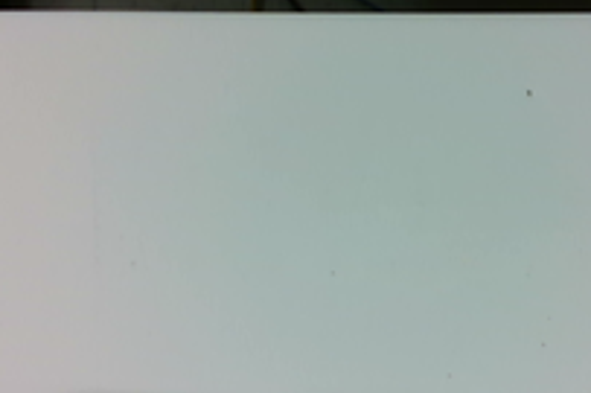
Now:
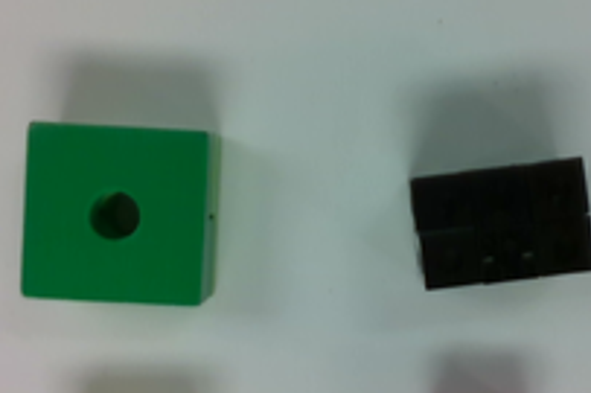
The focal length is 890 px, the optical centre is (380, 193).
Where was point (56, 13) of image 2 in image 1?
[71, 366]
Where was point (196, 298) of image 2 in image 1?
out of view
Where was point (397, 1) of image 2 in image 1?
[406, 356]
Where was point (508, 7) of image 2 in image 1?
[516, 363]
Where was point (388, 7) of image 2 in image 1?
[398, 361]
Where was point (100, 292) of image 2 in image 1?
out of view
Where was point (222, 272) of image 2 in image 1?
out of view
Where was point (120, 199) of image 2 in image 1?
out of view
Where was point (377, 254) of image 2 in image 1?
out of view
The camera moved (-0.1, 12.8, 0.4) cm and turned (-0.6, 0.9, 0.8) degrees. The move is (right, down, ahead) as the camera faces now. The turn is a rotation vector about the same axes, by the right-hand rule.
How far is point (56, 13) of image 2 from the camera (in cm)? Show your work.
Same point in image 1: (71, 366)
Lens distortion: small
Without the rotation = (71, 366) rotated by (0.6, -0.9, -0.8) degrees = (58, 362)
Parallax in y = 362 - 13 = 349 px
Pixels from centre = 362 - 193 = 169 px
Depth = (focal length * move down - pixels from centre * move ahead) / parallax = (890 * 12.8 - 169 * 0.4) / 349 = (11392 - 67.6) / 349 = 11324.4 / 349 = 32.4 cm
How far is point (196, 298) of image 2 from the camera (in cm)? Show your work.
Same point in image 1: out of view, so can't triangulate
Depth ~ 30.5 cm
